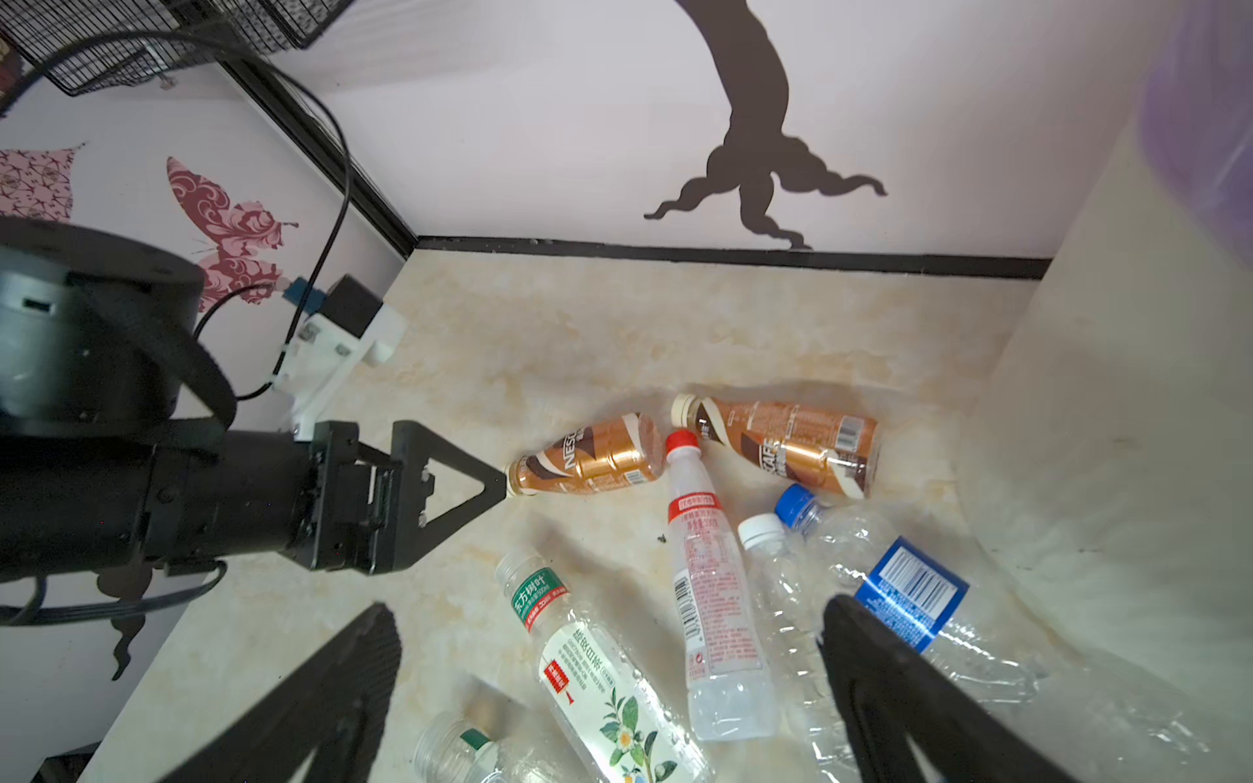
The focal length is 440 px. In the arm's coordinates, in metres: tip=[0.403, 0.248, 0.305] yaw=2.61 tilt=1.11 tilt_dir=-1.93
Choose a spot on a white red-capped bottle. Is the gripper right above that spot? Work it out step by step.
White red-capped bottle: at (733, 705)
Going straight down, the gripper lands at: (726, 672)
Error right in the picture ≈ 0.001 m
Error up in the picture ≈ -0.016 m
Picture right, in the arm's axes = (cos(yaw), sin(yaw)) = (cos(2.61), sin(2.61)) = (-0.862, 0.507)
Picture up, in the arm's axes = (-sin(yaw), cos(yaw)) = (-0.507, -0.862)
Move = error right * picture right + error up * picture up = 0.001 * (-0.862, 0.507) + (-0.016) * (-0.507, -0.862) = (0.007, 0.014) m
Goal = tip + move = (0.403, 0.248) + (0.007, 0.014) = (0.410, 0.262) m
Length of the move = sqrt(0.007^2 + 0.014^2) = 0.016 m
Lined up (within 0.02 m)? 0.016 < 0.02, so yes
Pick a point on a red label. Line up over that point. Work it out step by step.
Red label: at (702, 498)
Going straight down, the gripper lands at: (726, 672)
Error right in the picture ≈ -0.003 m
Error up in the picture ≈ 0.108 m
Picture right, in the arm's axes = (cos(yaw), sin(yaw)) = (cos(2.61), sin(2.61)) = (-0.862, 0.507)
Picture up, in the arm's axes = (-sin(yaw), cos(yaw)) = (-0.507, -0.862)
Move = error right * picture right + error up * picture up = -0.003 * (-0.862, 0.507) + 0.108 * (-0.507, -0.862) = (-0.052, -0.095) m
Goal = tip + move = (0.403, 0.248) + (-0.052, -0.095) = (0.351, 0.153) m
Length of the move = sqrt((-0.052)^2 + (-0.095)^2) = 0.108 m
Lined up before moving (within 0.02 m)? 0.108 >= 0.02, so no
